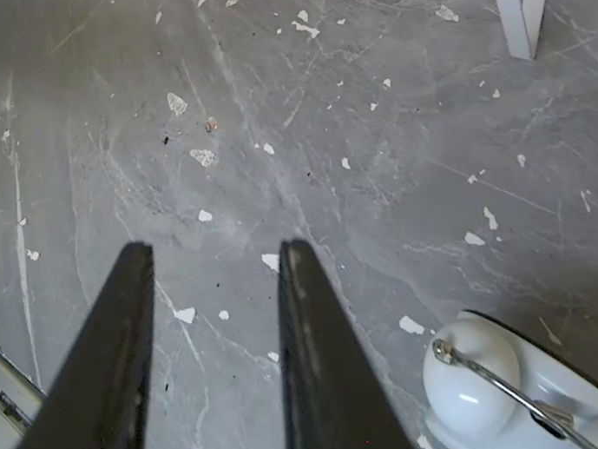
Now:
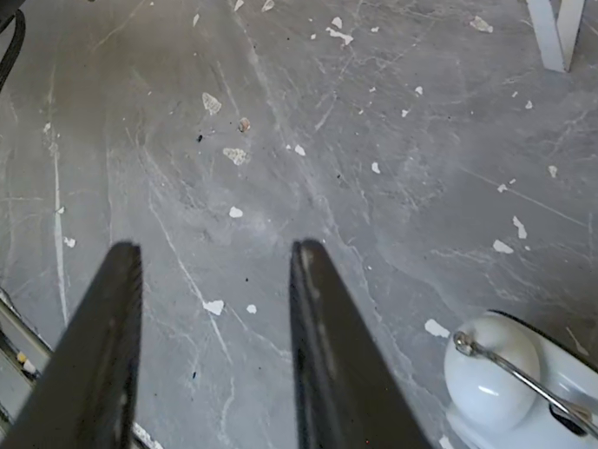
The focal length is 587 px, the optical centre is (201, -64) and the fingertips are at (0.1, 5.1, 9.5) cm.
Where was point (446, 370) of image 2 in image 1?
[424, 372]
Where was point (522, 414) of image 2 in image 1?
[504, 422]
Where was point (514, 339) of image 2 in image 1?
[492, 343]
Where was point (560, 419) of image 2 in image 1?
[540, 423]
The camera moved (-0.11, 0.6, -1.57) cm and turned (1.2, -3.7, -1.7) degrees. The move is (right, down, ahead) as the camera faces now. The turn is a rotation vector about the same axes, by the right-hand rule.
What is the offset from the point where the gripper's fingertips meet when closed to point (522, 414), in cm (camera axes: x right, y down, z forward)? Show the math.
Same point in image 1: (504, 422)
Lens distortion: small
With the camera's turn undone = (504, 422) rotated by (-1.2, 3.7, 1.7) degrees = (544, 471)
Parallax in y = 471 − 414 = 57 px
Pixels from centre = 471 − (-64) = 535 px
Depth = (focal length × move down − pixels from centre × move ahead) / parallax = (587 × 0.6 − 535 × (-1.57)) / 57 = (352.2 − (-839.95)) / 57 = 1192.15 / 57 = 20.9 cm
Right of the camera ≈ 11.4 cm
Down from the camera ≈ 15.9 cm
From the fingertips = (right, down, depth) − fingertips = (11.4, 15.9, 20.9) − (0.1, 5.1, 9.5) = (11.3, 10.8, 11.4) cm
Between the fingers? no
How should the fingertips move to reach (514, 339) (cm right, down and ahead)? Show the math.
Same point in image 1: (492, 343)
Lens distortion: small
With the camera's turn undone = (492, 343) rotated by (-1.2, 3.7, 1.7) degrees = (533, 386)
Parallax in y = 386 − 339 = 47 px
Pixels from centre = 386 − (-64) = 450 px
Depth = (focal length × move down − pixels from centre × move ahead) / parallax = (587 × 0.6 − 450 × (-1.57)) / 47 = (352.2 − (-706.5)) / 47 = 1058.7 / 47 = 22.5 cm
Right of the camera ≈ 11.9 cm
Down from the camera ≈ 14.4 cm
From the fingertips = (right, down, depth) − fingertips = (11.9, 14.4, 22.5) − (0.1, 5.1, 9.5) = (11.8, 9.3, 13.0) cm
Between the fingers? no
